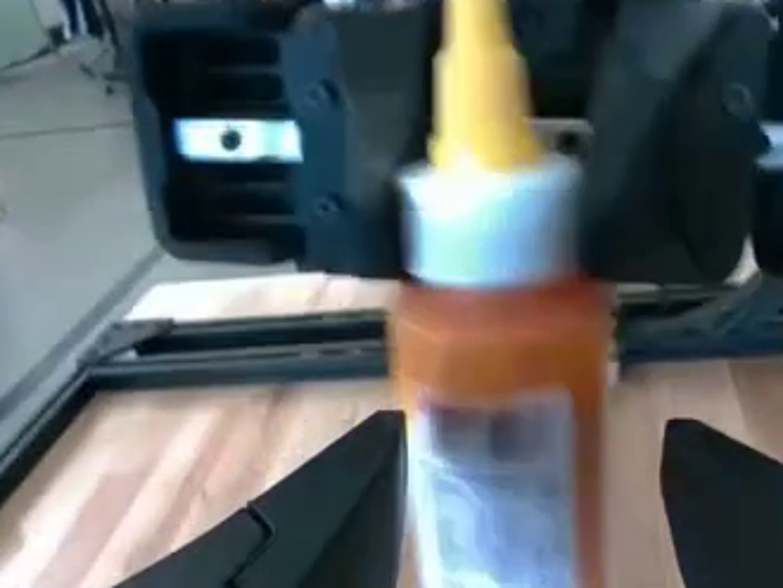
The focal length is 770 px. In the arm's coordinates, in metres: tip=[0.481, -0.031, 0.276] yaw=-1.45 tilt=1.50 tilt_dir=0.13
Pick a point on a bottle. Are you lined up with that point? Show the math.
Bottle: pixel (499, 480)
Going straight down, the gripper lands at: (550, 455)
Offset right in the picture ≈ -0.008 m
Offset up in the picture ≈ 0.003 m
Picture right, in the arm's axes = (cos(yaw), sin(yaw)) = (cos(-1.45), sin(-1.45)) = (0.121, -0.993)
Picture up, in the arm's axes = (-sin(yaw), cos(yaw)) = (0.993, 0.121)
Move = offset right × picture right + offset up × picture up = -0.008 × (0.121, -0.993) + 0.003 × (0.993, 0.121) = (0.002, 0.008) m
Goal = tip + move = (0.481, -0.031) + (0.002, 0.008) = (0.483, -0.023) m
Distance to move = √(0.002² + 0.008²) = 0.008 m
Lined up (within 0.02 m)? 0.008 < 0.02, so yes
